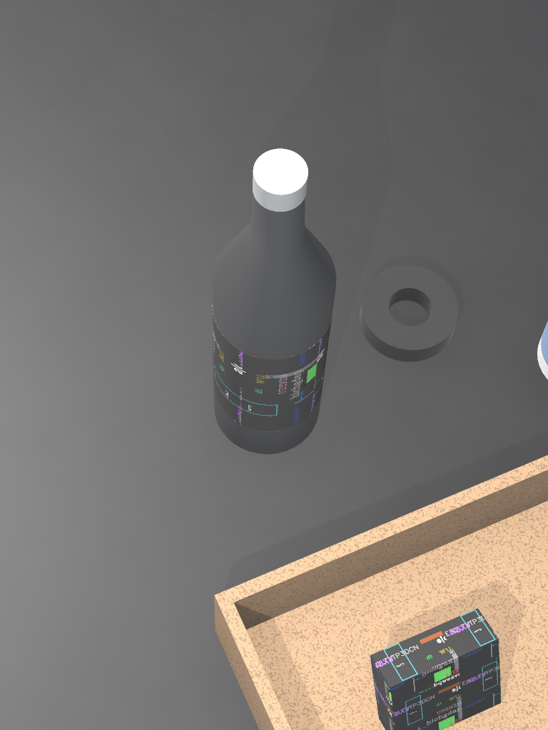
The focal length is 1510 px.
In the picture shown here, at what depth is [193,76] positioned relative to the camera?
3.984 ft

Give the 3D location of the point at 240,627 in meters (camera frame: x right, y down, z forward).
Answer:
(-0.021, 0.163, 0.934)

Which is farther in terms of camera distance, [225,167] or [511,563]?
[225,167]

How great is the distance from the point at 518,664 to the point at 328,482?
18.0cm

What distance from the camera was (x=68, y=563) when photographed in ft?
3.37

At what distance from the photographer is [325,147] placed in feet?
3.90

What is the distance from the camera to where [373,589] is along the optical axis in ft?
3.36

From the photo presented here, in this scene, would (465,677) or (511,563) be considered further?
(511,563)

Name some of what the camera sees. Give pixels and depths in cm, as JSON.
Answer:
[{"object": "box", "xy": [438, 675], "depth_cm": 93.1}]

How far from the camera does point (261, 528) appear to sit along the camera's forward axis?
1.04 m

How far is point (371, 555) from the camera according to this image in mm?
984

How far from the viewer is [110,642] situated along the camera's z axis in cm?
100.4

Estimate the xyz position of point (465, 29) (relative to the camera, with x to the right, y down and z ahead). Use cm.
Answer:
(15.8, -27.7, 124.4)

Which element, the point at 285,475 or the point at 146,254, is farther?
the point at 146,254

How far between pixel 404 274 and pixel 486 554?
0.22 metres

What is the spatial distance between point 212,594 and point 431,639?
0.533 ft

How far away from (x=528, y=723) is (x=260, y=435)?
26.2cm

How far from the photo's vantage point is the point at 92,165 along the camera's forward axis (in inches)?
46.19
